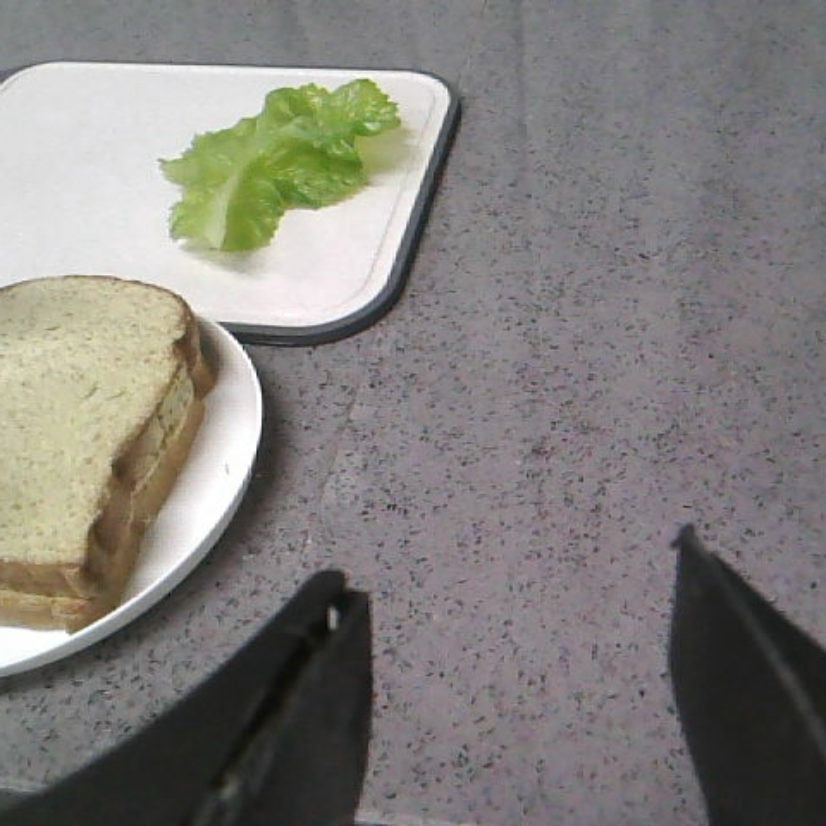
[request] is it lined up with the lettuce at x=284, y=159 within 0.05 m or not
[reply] No.
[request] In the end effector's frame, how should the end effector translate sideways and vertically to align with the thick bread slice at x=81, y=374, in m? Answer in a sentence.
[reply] To center the thick bread slice at x=81, y=374 on the tool axis, the gripper moves 0.167 m to the left and 0.039 m down.
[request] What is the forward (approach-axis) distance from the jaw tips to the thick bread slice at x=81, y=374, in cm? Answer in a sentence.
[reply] The gripper's remaining advance to be level with the thick bread slice at x=81, y=374 is 21.5 cm.
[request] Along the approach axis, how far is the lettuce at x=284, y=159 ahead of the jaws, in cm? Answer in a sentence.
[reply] Along the gripper's pointing direction, the lettuce at x=284, y=159 lies ahead of the fingertips by 37.4 cm.
